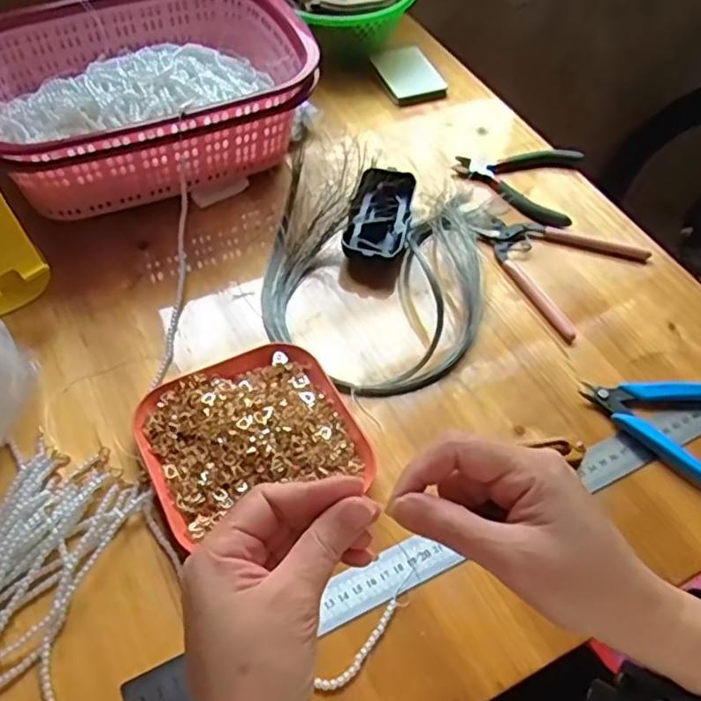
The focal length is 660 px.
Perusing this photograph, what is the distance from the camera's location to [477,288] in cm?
56.7

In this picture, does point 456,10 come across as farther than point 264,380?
Yes

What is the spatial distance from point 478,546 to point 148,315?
35.1 cm

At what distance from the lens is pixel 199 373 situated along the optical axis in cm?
48.7

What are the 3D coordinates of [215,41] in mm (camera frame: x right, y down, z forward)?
(-141, -320, 697)

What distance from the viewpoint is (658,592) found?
0.29 metres

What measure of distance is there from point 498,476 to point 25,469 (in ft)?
1.06

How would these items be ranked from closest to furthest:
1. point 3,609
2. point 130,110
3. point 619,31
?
point 3,609 → point 130,110 → point 619,31

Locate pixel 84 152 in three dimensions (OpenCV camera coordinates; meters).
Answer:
(-0.211, -0.156, 0.523)

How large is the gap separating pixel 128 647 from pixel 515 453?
0.26m

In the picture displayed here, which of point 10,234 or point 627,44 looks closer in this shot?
point 10,234

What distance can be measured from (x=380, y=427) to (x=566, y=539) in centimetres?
21.4

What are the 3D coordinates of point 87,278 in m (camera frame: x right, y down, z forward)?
(-0.224, -0.062, 0.561)

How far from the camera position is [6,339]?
0.40 meters

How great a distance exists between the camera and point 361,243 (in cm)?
56.6

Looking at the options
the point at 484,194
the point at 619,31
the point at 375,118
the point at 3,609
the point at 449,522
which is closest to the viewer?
the point at 449,522

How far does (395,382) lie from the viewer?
1.653 feet

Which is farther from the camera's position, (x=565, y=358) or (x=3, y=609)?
(x=565, y=358)

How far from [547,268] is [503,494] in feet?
1.08

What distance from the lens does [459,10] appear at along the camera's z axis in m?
1.20

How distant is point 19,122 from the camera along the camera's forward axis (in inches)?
22.07

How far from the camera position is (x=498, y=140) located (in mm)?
690

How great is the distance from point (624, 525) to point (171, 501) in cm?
30.7
